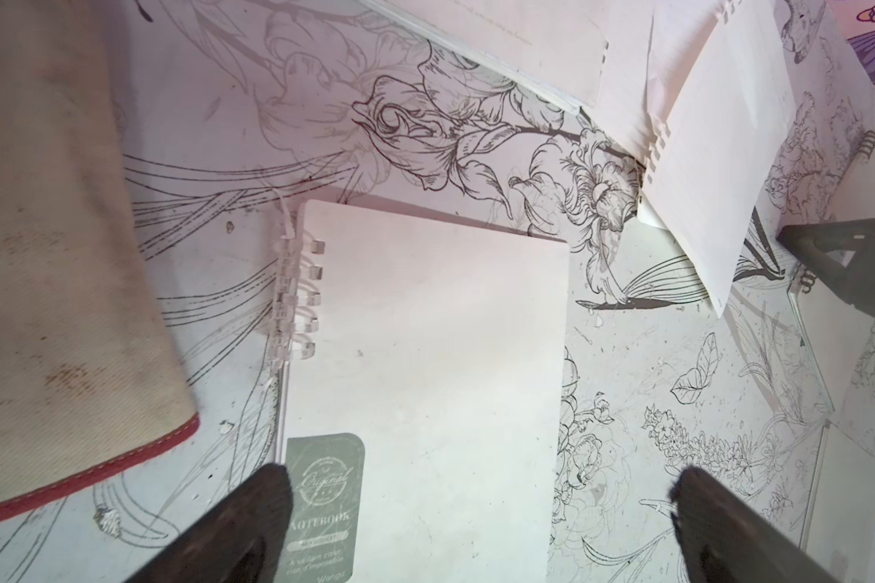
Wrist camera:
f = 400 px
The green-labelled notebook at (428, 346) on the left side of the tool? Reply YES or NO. YES
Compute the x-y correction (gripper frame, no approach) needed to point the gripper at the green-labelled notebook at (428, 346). The gripper should go 1.1in left and 1.2in down.
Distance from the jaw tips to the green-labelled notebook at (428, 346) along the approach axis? It's 3.6in.
